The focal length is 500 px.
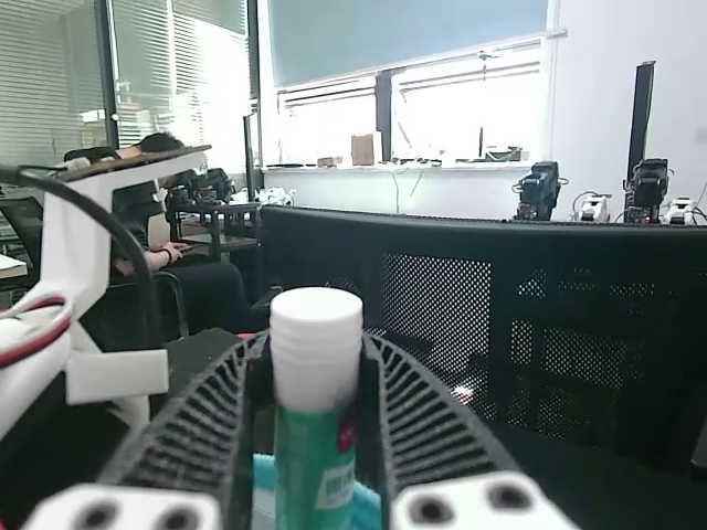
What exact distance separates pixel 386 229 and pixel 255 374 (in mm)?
368

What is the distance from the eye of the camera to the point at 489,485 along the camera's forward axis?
0.253 feet

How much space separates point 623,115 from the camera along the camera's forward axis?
1.805 meters

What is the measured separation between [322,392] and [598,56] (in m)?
2.091

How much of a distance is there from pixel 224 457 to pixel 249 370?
2.6 centimetres

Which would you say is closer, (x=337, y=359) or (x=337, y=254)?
(x=337, y=359)

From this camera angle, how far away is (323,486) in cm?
11.9

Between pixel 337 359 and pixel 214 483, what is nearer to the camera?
pixel 214 483

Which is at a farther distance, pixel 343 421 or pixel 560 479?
pixel 560 479

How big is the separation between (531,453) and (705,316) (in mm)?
168

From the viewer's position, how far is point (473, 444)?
0.087 m

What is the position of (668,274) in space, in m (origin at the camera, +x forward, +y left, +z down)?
(0.371, -0.237, 0.011)

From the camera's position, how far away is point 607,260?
0.386 metres

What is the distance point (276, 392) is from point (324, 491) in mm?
27

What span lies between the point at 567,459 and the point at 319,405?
36.1cm

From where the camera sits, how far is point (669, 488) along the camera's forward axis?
0.362 m

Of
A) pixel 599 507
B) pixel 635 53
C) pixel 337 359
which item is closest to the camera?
pixel 337 359

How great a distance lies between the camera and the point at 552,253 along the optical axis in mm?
402

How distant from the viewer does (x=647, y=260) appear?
374 millimetres

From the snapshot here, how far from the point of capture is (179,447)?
85 mm

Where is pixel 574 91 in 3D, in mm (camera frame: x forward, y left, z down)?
(1900, -859, -638)

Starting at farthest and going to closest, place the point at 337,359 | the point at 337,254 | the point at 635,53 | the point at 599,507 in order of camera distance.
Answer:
the point at 635,53 > the point at 337,254 > the point at 599,507 > the point at 337,359

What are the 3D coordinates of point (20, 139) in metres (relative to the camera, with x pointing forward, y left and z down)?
(2.306, 1.503, -0.552)
